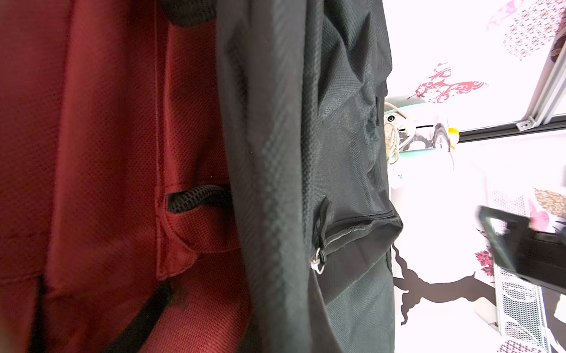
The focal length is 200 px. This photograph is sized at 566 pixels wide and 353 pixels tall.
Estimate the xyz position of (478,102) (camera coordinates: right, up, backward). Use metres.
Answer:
(0.590, 0.196, -0.600)

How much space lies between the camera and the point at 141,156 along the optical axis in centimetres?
7.5

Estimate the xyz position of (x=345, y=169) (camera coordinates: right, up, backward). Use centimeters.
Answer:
(5.1, 0.1, -16.6)

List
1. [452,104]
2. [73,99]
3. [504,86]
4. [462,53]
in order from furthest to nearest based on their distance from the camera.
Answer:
[452,104]
[504,86]
[462,53]
[73,99]

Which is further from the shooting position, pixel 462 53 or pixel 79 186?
pixel 462 53

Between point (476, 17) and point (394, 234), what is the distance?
0.48m

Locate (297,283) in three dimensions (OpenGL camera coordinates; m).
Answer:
(0.004, -0.032, -0.061)

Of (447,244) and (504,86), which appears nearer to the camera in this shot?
(504,86)

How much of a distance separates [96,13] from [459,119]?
90.9 centimetres

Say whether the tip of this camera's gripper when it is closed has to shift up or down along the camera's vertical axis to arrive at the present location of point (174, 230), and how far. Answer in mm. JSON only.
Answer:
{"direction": "up", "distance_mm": 27}

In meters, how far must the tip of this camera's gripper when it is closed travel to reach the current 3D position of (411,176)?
0.65

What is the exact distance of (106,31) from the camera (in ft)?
0.21

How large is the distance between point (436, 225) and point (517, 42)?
527 millimetres

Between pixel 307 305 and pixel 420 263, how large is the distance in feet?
2.75

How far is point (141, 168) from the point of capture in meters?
0.08

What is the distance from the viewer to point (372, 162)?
225mm

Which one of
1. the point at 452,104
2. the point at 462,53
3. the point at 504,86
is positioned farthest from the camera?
the point at 452,104

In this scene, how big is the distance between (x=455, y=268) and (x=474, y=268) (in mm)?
47

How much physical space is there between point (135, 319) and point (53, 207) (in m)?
0.05

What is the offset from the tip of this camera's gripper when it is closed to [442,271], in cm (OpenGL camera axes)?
(53.4, -26.9, -56.9)

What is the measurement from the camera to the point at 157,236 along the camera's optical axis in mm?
81

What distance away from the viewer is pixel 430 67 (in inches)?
20.49

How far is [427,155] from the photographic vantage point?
0.51 meters

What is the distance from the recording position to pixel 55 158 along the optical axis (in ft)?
0.20

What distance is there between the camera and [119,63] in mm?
69

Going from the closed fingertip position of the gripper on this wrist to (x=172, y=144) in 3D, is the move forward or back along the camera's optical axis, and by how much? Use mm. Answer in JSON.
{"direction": "back", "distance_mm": 18}

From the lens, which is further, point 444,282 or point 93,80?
point 444,282
